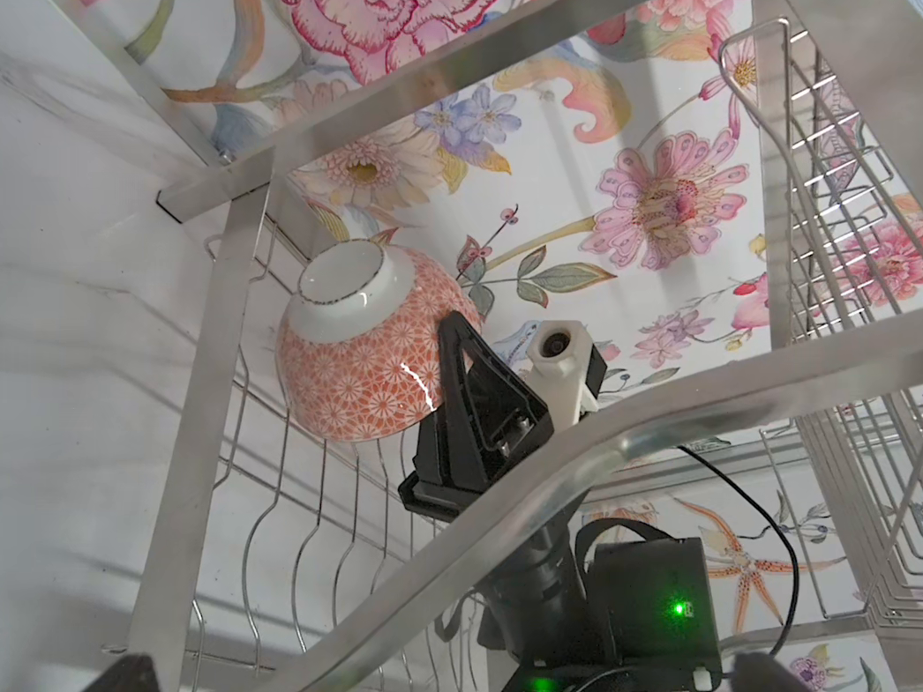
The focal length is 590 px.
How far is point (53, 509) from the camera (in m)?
0.254
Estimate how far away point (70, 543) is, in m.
0.256
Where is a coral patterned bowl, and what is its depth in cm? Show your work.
Location: (375, 295)
Edge pixels: (319, 436), (416, 251)
Span in the image = √((416 - 319)² + (436 - 251)²) = 209 px
True span ≈ 10.2 cm
Depth = focal length · true span / span in the image = 590 · 10.2 / 209 = 28.8 cm
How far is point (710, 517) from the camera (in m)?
0.864
